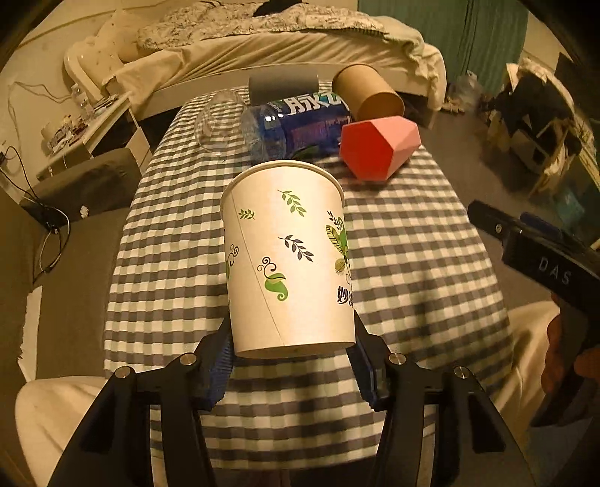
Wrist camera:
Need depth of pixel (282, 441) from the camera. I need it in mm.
The camera is 123 mm from pixel (282, 441).

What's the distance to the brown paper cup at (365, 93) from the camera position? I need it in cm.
22.9 cm, roughly.

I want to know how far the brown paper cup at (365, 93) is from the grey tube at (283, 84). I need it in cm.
About 11.7 cm.

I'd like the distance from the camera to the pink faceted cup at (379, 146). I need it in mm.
Its depth is about 188 mm.

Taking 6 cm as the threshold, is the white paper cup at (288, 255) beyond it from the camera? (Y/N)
Y.

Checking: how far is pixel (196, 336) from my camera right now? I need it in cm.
It's 16.0 cm away.

